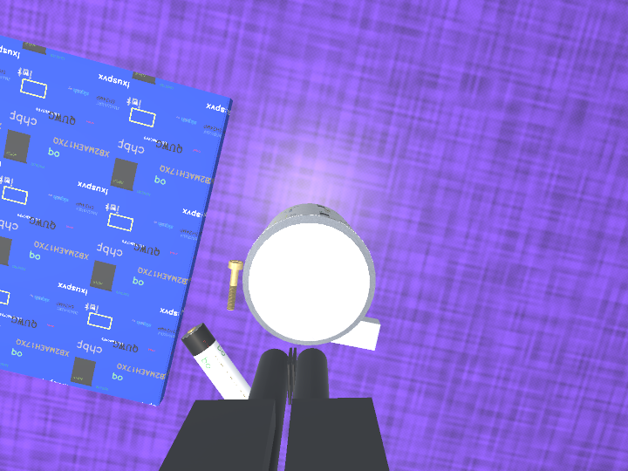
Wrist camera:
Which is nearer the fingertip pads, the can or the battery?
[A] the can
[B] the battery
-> A
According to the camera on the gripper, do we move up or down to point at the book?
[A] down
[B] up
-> B
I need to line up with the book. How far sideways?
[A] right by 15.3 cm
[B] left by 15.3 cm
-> B
